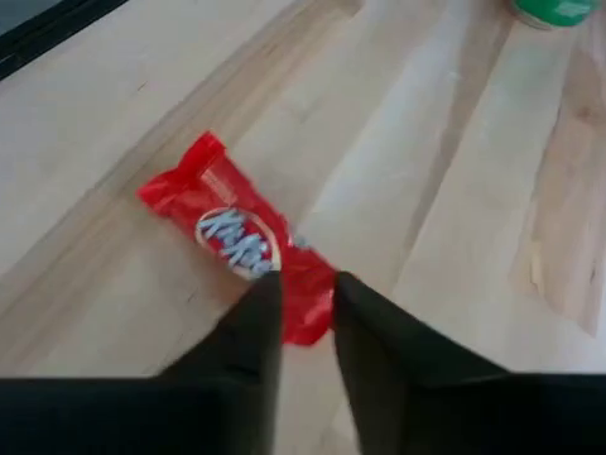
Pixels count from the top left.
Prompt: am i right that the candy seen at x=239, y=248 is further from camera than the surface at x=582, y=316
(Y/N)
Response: N

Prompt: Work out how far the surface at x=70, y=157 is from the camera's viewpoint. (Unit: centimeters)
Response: 15.7 centimeters

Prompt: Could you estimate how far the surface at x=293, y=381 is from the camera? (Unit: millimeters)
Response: 140 millimeters

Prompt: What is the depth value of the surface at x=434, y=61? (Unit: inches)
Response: 9.8 inches

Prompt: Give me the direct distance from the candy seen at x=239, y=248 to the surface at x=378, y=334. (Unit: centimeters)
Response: 7.3 centimeters

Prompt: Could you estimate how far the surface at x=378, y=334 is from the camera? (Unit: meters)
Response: 0.073 meters

